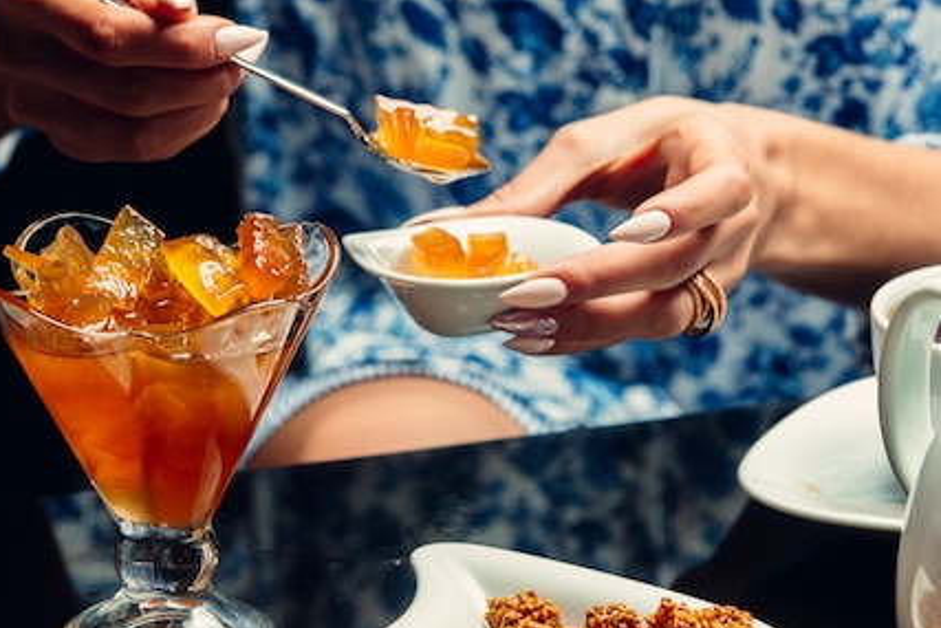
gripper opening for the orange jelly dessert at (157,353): 9.1 centimetres.
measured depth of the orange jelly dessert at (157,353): 88.6 centimetres.
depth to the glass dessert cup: 91.0 centimetres.
